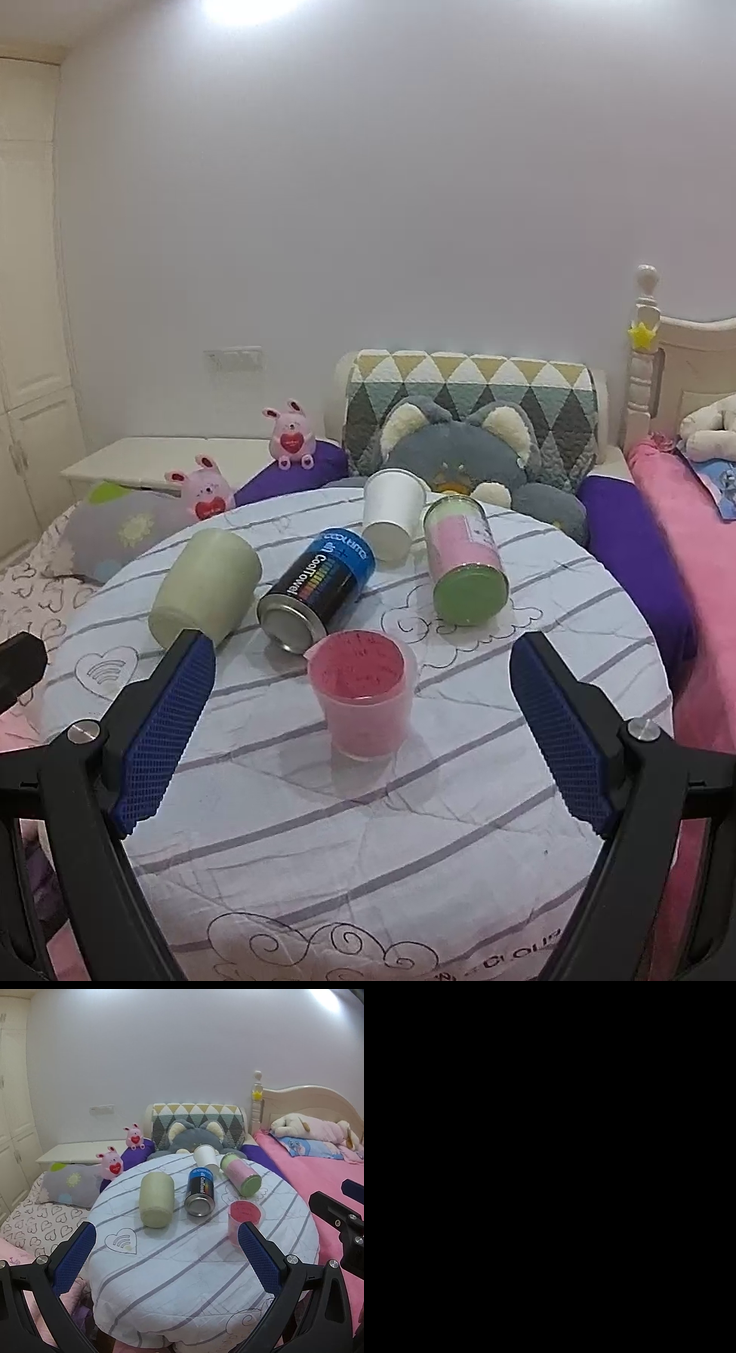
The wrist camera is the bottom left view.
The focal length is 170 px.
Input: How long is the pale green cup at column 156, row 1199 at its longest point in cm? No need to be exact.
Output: 12
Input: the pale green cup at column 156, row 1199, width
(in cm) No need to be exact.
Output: 7
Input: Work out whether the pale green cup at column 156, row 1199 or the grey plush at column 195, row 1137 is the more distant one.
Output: grey plush
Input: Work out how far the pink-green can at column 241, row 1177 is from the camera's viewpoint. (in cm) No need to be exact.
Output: 39
